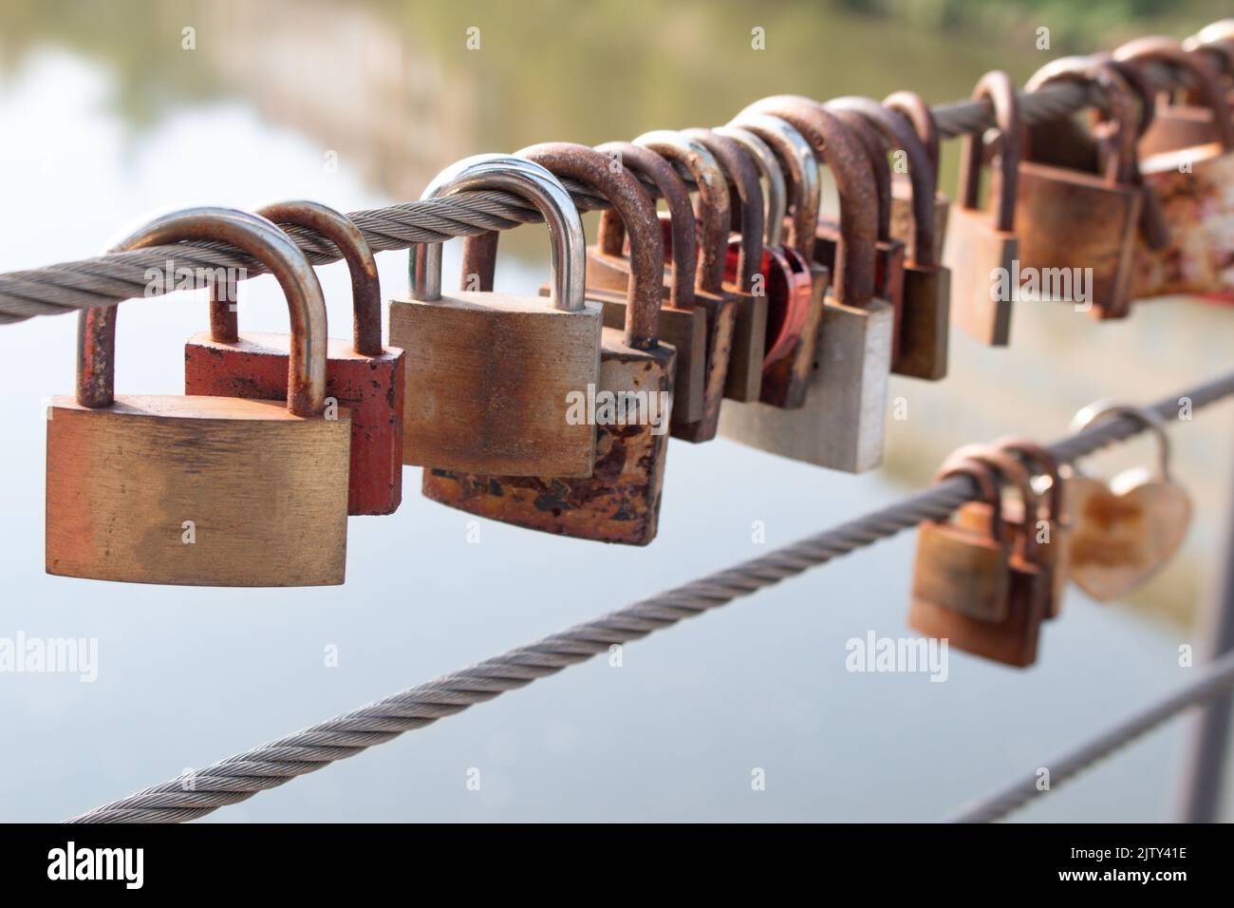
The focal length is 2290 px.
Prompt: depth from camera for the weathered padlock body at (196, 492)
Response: 38.4 centimetres.

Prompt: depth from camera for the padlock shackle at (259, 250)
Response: 37.3 centimetres.

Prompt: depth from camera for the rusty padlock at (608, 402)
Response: 42.9 centimetres.

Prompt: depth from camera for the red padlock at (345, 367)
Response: 39.2 centimetres.

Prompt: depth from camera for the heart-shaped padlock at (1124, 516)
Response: 72.8 centimetres.

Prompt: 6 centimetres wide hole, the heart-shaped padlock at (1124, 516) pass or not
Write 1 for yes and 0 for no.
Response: 1

